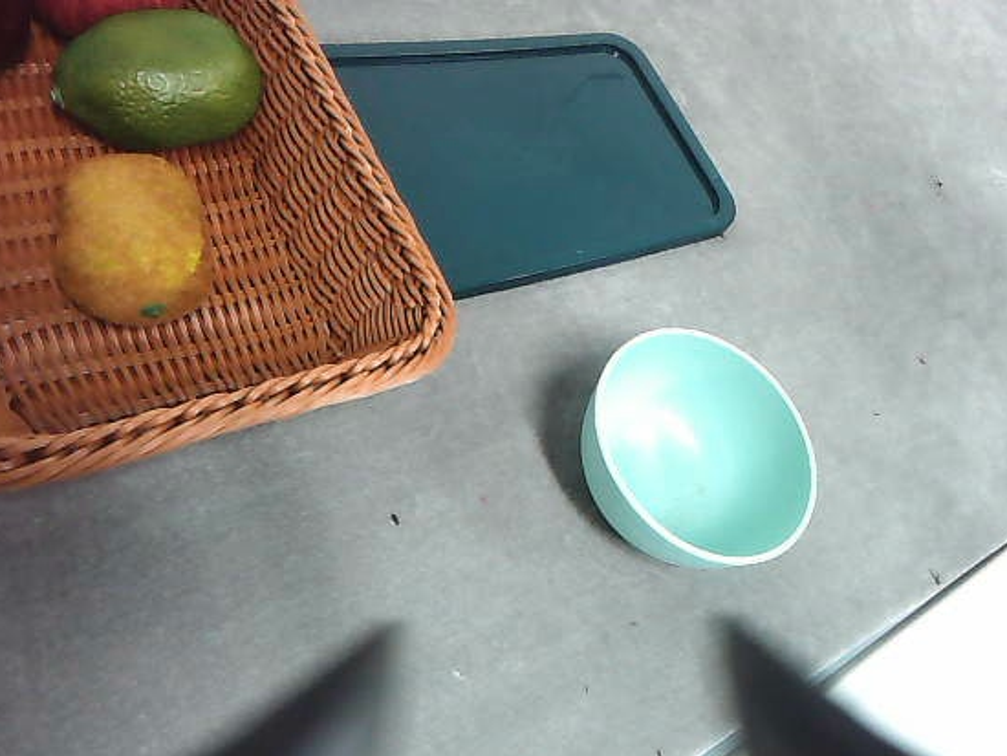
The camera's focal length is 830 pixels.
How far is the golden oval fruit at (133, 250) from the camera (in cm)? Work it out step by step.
Actual size ≈ 6.6 cm
Edges: (133, 154), (133, 323)
Size in the image = 323 − 154 = 169 px
Distance = focal length × actual size ÷ size in the image = 830 × 6.6 ÷ 169 = 32.4 cm
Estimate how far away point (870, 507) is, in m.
0.491
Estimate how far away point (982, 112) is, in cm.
76.9
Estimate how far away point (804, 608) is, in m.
0.439
